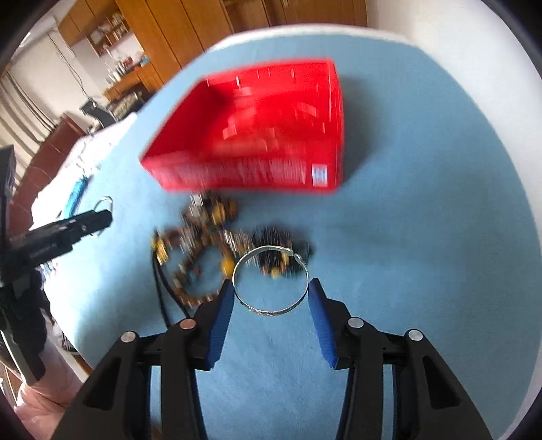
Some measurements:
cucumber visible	False
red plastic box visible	True
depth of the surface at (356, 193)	21.0 cm
